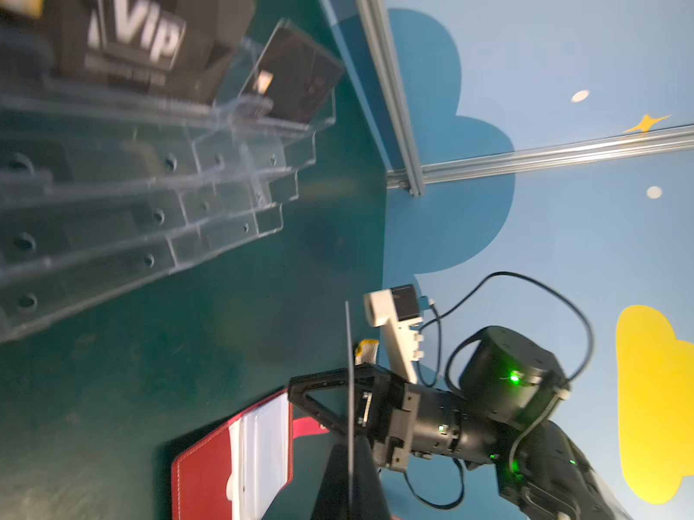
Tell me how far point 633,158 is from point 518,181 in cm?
22.3

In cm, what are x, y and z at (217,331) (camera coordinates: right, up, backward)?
(-10.8, -5.7, -24.1)

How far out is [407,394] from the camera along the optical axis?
22.7cm

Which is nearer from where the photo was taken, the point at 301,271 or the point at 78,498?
the point at 78,498

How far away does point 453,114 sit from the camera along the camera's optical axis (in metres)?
0.622

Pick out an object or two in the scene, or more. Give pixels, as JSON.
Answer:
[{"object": "card", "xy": [135, 40]}]

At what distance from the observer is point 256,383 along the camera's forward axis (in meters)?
0.284

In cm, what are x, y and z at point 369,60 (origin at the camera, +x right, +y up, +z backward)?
(3.7, 31.1, -50.3)

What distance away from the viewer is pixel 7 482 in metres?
0.126

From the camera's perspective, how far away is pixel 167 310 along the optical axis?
200 mm

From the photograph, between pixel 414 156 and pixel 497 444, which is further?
pixel 414 156

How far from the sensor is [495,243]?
695 mm

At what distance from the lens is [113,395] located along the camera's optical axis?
16.7 cm

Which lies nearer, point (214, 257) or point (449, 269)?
point (214, 257)

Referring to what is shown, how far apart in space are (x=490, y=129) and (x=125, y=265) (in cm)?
70.7

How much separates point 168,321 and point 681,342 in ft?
2.825

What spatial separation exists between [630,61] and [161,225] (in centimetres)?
71.1

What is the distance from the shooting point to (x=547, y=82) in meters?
0.535
